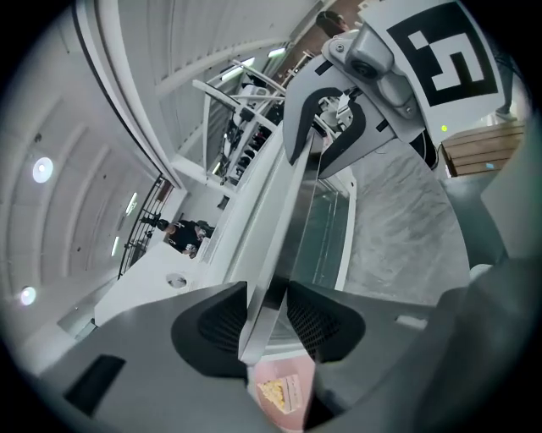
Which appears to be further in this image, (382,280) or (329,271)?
(329,271)

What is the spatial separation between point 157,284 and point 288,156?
13.212ft

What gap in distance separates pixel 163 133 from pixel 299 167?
2370mm

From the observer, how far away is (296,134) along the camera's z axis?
4.43 inches

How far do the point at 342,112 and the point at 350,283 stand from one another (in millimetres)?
1848

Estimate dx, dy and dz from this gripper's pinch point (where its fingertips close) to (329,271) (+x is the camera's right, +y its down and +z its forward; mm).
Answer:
(122, 65, 146)

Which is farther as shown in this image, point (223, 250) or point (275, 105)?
point (275, 105)

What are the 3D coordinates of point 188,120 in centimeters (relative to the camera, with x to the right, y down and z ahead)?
(-174.1, -207.9, 207.0)

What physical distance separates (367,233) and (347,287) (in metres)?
0.126

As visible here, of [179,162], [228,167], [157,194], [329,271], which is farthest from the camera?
[157,194]

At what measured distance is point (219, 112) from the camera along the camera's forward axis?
3.593 ft

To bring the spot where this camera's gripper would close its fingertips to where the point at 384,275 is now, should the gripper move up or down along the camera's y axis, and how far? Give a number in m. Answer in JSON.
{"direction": "down", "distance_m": 0.056}

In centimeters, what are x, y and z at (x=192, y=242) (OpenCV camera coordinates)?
(-122.1, 39.4, 182.9)

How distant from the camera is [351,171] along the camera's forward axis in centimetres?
29.0

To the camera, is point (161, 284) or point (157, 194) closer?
point (161, 284)

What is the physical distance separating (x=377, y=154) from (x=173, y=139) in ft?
10.433

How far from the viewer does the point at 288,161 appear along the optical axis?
15.1 centimetres

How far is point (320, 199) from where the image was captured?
0.986 ft

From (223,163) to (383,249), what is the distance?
2066 millimetres

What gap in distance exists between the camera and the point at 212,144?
159.1 centimetres

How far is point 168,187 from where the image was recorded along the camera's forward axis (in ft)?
12.654

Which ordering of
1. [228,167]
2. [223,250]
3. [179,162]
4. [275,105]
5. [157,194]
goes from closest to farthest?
[223,250] → [275,105] → [228,167] → [179,162] → [157,194]

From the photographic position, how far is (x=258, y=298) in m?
0.087

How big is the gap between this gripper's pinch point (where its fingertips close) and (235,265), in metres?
0.049

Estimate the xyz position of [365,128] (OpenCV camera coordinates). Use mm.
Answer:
(83, -77, 83)

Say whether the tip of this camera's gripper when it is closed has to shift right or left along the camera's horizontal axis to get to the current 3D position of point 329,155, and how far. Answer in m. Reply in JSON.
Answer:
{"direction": "right", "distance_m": 0.054}

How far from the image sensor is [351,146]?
100 millimetres
